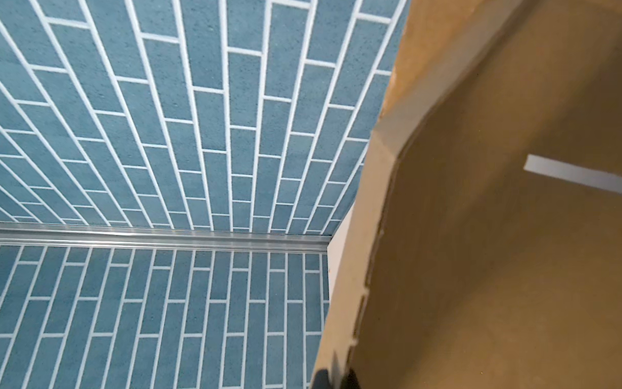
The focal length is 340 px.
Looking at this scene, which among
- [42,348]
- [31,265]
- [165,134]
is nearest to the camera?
[165,134]

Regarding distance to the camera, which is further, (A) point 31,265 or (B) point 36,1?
(A) point 31,265

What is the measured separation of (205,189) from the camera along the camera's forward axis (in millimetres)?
631

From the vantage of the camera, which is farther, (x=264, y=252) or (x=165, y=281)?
(x=264, y=252)

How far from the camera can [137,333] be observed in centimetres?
70.3

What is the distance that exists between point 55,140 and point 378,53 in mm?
457

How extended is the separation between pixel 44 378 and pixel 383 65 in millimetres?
756

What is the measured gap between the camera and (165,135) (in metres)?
0.495

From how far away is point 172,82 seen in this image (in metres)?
0.410

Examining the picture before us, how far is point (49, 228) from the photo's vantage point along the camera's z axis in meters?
0.744

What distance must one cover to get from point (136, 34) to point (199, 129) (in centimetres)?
14.6

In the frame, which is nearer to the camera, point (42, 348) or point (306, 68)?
point (306, 68)

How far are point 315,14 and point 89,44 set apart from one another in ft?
0.765

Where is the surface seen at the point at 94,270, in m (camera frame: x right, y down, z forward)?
(-0.442, 0.145, 0.741)

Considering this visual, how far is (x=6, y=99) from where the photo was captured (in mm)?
432

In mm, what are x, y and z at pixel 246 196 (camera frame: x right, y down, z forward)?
(-116, 3, 655)

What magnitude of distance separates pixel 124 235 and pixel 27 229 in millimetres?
181

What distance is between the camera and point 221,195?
0.653 metres

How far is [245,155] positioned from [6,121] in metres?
0.301

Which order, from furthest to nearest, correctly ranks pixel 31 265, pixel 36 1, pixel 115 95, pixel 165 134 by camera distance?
pixel 31 265
pixel 165 134
pixel 115 95
pixel 36 1

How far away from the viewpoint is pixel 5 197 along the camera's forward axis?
63.7 centimetres

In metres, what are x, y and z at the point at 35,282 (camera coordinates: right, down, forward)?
(-0.537, 0.161, 0.713)

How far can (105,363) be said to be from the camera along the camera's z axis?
673 mm
